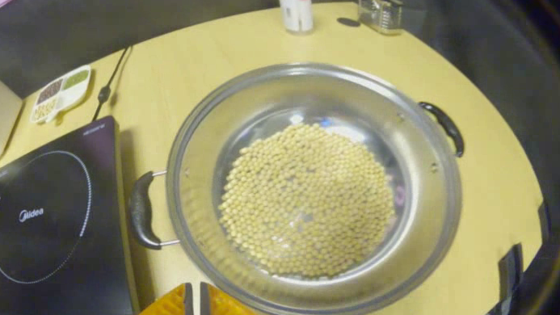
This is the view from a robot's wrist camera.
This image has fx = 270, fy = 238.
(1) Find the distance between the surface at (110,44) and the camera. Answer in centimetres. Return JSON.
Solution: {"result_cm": 48.0}
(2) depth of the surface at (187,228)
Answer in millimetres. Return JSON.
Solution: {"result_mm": 205}
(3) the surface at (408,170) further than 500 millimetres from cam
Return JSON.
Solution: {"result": false}
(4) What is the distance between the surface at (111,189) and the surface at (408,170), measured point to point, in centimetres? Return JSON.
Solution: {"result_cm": 34.4}
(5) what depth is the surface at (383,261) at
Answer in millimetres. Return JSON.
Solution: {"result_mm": 242}
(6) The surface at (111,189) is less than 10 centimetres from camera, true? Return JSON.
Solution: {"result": false}
